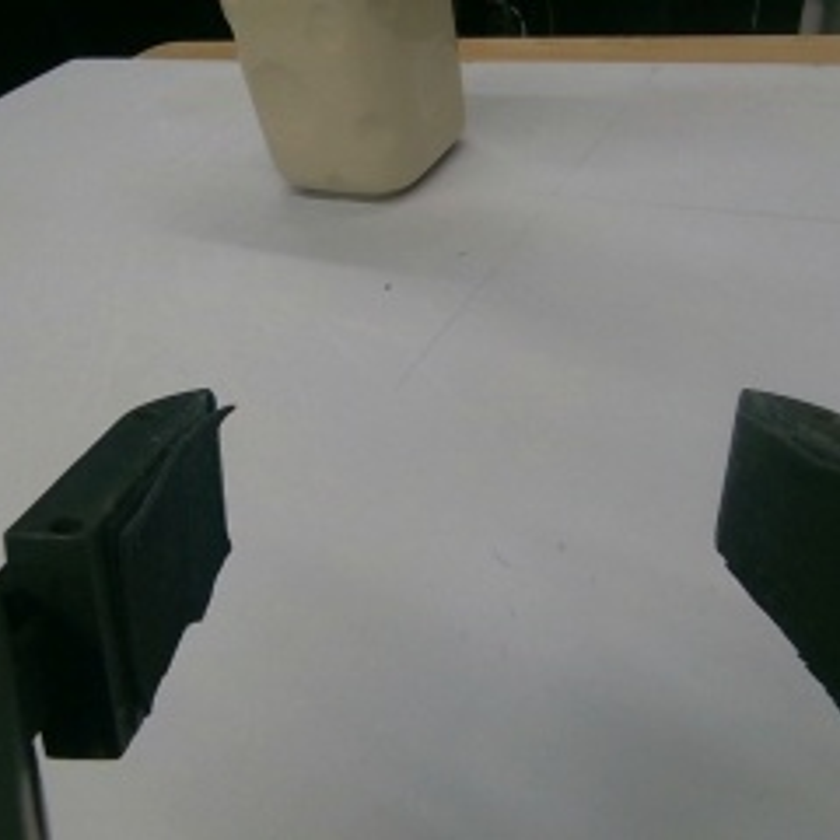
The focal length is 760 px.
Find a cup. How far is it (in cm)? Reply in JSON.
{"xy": [351, 96], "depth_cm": 31.7}
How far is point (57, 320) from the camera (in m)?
0.332
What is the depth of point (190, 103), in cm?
51.7
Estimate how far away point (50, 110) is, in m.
0.562
